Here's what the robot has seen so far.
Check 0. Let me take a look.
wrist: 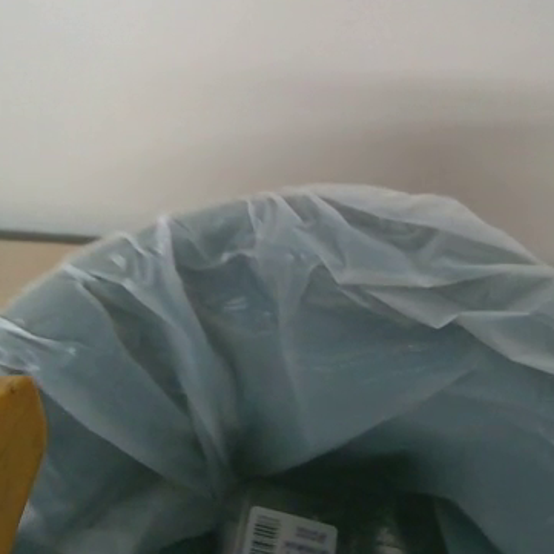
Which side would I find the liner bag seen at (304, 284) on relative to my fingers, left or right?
left
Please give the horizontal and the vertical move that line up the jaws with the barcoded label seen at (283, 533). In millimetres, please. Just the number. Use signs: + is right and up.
[-27, -227]
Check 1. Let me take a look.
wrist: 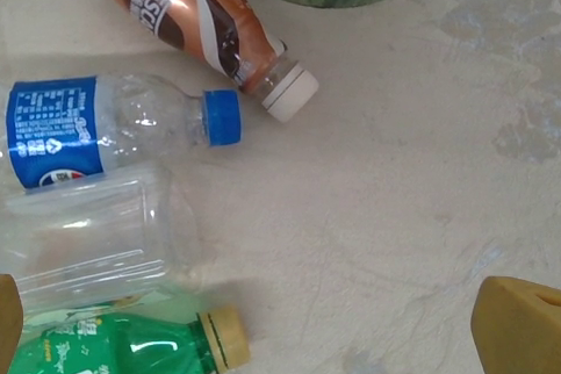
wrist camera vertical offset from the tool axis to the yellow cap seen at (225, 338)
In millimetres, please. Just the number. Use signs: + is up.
-112
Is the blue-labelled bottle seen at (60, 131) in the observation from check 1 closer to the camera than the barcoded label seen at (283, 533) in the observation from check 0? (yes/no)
yes
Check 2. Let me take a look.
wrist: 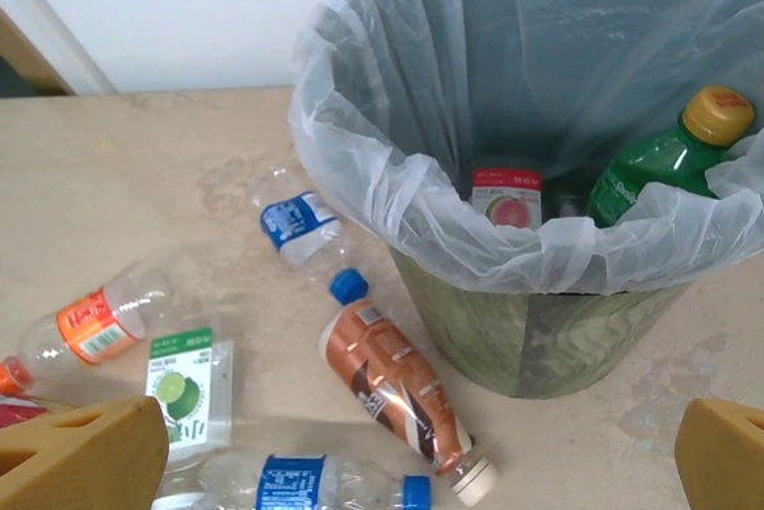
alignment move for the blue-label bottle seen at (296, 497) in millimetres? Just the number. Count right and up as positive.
[-81, -228]
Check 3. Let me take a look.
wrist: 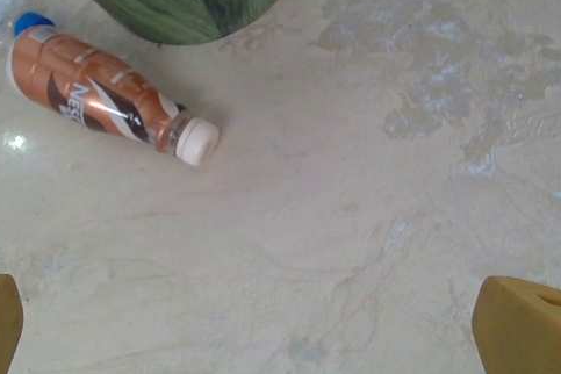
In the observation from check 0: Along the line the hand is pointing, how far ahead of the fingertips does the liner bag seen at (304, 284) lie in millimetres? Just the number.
108
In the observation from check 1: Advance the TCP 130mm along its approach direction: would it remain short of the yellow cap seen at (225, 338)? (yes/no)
no
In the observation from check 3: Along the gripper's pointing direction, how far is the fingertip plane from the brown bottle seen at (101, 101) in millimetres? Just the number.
222
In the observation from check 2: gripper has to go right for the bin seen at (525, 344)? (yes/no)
yes
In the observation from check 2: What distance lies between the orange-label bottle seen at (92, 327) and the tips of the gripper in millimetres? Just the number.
425
